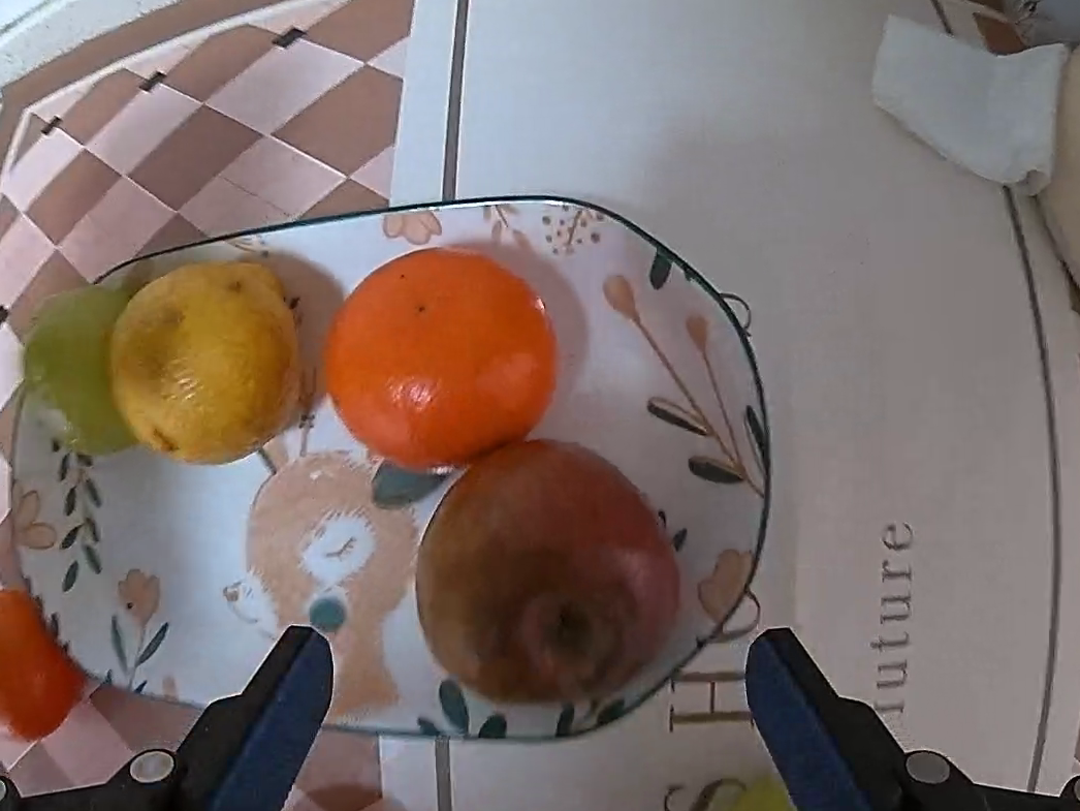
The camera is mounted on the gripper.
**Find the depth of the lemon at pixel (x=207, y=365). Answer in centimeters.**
It's about 15.1 cm away.

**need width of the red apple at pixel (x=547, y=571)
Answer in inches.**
About 2.4 in, judging by the image.

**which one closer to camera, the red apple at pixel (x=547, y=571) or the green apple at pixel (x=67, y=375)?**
The red apple, by the look of it.

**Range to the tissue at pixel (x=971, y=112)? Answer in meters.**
Approximately 0.184 m.

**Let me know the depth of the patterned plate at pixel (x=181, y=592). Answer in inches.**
The patterned plate at pixel (x=181, y=592) sits about 8.0 in away.

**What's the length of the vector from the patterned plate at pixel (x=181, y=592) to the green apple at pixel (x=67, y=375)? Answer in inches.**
3.4 in or so.

